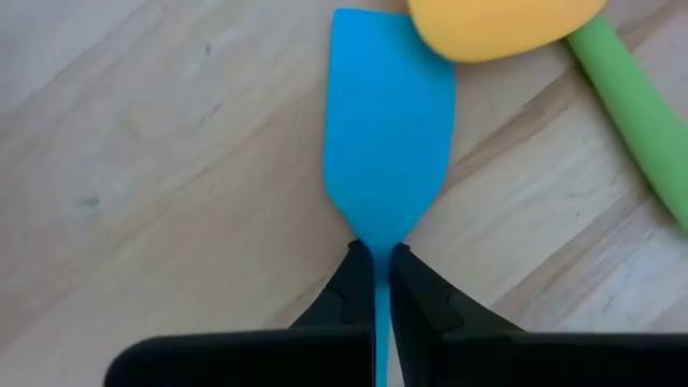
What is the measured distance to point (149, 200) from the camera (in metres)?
0.100

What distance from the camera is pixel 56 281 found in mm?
103

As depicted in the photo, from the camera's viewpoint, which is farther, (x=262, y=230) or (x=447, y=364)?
(x=262, y=230)

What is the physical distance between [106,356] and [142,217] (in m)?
0.047

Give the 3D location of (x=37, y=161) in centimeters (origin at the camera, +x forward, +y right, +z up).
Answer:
(9.8, -8.8, 1.0)

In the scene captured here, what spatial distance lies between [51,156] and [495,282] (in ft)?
0.442

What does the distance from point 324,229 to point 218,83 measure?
5.1 cm

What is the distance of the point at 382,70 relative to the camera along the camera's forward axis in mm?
101

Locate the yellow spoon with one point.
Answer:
[500, 23]

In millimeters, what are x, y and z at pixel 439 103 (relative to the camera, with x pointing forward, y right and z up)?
(102, 27, 27)

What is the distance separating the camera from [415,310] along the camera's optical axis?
7.0 centimetres

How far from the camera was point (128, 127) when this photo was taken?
0.098 meters

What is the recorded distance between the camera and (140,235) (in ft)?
0.333

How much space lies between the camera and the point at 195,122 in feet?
0.322

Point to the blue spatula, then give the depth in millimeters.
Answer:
[387, 141], 102 millimeters

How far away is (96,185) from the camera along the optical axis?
9.9cm

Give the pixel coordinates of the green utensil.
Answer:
(634, 102)

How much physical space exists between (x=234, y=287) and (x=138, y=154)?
0.155 ft
